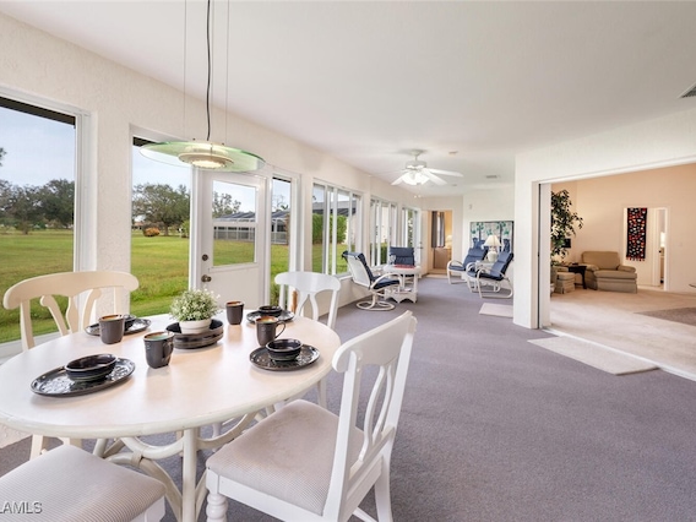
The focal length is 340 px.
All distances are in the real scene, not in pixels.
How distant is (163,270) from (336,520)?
386cm

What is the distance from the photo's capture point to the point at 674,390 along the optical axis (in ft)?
9.12

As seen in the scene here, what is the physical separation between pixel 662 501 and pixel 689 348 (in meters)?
3.13

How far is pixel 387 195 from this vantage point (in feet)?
25.6

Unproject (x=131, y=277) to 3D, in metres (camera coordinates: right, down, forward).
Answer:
(-1.33, 0.10, 2.09)

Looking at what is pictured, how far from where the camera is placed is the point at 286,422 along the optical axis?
134 centimetres

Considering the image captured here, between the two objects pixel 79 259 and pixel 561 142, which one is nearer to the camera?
pixel 79 259

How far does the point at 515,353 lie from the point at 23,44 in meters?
4.64

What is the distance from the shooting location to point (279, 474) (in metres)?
1.07

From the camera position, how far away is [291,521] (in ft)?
3.46

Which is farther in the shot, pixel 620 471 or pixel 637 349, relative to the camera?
pixel 637 349

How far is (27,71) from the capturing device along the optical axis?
80.2 inches

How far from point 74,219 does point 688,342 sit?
622 cm

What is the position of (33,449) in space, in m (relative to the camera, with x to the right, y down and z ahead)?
(-1.44, 0.86, 1.57)

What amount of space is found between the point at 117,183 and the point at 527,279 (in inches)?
187

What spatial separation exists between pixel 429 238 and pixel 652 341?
23.8 feet

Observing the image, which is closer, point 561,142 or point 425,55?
point 425,55

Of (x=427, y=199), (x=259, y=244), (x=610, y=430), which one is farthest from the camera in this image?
(x=427, y=199)

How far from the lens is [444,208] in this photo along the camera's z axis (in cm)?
1043

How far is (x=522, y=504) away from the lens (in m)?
1.59

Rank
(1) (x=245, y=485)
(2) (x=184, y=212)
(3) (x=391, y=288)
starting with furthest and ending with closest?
(3) (x=391, y=288), (2) (x=184, y=212), (1) (x=245, y=485)

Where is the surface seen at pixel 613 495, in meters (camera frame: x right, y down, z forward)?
(1.28, 1.14, 1.64)

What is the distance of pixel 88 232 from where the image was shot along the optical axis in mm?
2405
